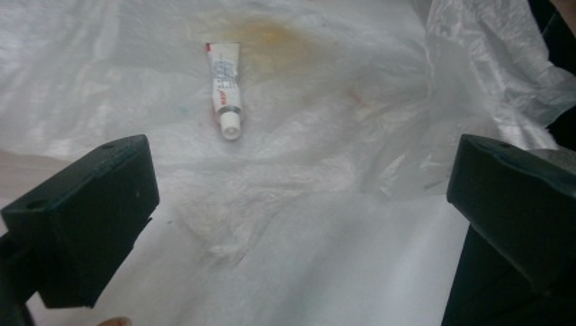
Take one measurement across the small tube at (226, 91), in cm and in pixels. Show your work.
Real size ≈ 2.2 cm
Opposite edges: (212, 91), (239, 91)
Size in pixels = 239 - 212 = 27 px
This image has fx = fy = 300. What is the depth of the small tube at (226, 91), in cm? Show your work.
Distance from the camera = focal length * real size / size in pixels = 300 * 2.2 / 27 = 24.4 cm
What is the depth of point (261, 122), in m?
0.236
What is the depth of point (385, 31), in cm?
33.5
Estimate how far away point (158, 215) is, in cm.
18.1
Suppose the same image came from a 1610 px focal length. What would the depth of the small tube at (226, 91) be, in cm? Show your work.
Distance from the camera = focal length * real size / size in pixels = 1610 * 2.2 / 27 = 131.2 cm
